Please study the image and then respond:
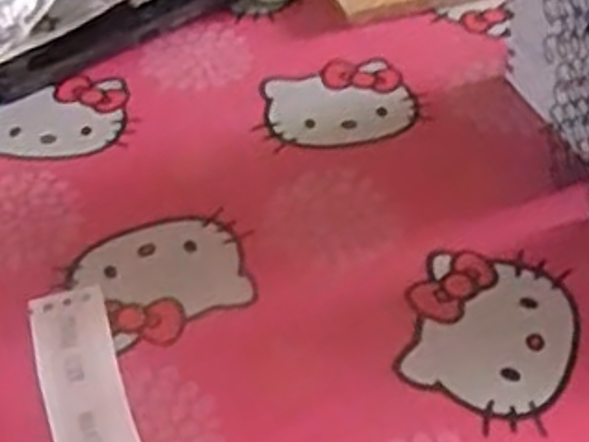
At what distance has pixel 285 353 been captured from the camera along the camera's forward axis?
46.1cm

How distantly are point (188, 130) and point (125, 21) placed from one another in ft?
0.336

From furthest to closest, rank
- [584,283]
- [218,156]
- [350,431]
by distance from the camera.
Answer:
[218,156], [584,283], [350,431]

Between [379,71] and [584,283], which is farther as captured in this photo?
[379,71]

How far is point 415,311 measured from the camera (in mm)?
479

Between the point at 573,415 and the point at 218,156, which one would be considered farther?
the point at 218,156

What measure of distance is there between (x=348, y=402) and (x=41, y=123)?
0.811 ft

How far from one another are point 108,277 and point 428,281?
143mm

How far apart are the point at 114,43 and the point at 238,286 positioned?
0.209m

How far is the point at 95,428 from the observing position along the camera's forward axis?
440mm

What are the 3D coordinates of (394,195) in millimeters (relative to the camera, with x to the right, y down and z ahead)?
(48, -12, 537)

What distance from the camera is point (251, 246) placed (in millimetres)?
515

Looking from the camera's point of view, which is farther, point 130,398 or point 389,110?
point 389,110

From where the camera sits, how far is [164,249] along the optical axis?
1.700ft

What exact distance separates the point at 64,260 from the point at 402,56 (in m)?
0.228

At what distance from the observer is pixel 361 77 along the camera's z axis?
608 millimetres

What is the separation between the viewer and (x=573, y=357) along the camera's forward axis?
0.456 m

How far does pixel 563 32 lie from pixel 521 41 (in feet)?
0.288

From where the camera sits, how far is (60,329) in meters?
0.481

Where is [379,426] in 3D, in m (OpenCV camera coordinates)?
(0.032, 0.078, 0.435)

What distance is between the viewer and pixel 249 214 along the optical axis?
53.1cm

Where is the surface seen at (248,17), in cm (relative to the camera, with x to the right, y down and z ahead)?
(-2.8, -12.2, 66.2)

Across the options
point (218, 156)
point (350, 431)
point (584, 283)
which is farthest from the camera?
point (218, 156)
